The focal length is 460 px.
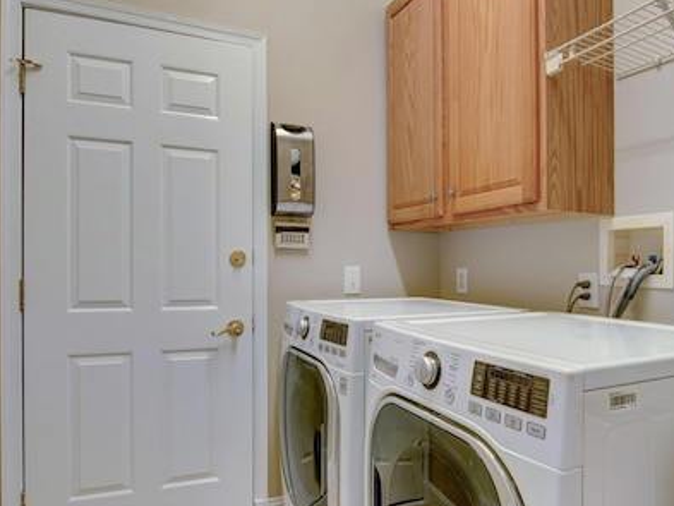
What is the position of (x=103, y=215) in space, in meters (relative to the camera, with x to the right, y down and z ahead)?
(-0.92, -0.15, 1.91)

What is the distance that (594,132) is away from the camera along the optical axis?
1518 millimetres

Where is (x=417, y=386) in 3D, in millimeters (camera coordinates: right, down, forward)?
(186, 305, 1032)

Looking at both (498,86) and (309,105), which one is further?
(309,105)

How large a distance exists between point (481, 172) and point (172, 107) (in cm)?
130

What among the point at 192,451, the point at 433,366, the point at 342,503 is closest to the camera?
the point at 433,366

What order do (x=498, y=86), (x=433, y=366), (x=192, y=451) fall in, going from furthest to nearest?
(x=192, y=451), (x=498, y=86), (x=433, y=366)

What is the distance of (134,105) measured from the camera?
195cm

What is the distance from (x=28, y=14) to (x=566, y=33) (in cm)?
194

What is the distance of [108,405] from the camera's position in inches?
74.2

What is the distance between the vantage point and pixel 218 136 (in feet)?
6.75

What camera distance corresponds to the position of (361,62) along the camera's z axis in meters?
2.33

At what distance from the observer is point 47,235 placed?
1844 millimetres

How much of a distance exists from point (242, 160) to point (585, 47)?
1.40 m

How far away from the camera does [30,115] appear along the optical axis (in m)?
1.83

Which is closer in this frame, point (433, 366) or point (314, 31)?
point (433, 366)

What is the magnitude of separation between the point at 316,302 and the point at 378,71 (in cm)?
123

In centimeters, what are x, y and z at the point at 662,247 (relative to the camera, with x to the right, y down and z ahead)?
(103, -2, 139)

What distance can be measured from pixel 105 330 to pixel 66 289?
213 millimetres

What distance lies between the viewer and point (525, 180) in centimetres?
150

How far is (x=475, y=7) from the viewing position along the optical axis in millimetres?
1736

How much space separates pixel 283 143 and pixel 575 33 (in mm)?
1209

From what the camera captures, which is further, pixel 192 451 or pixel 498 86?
pixel 192 451
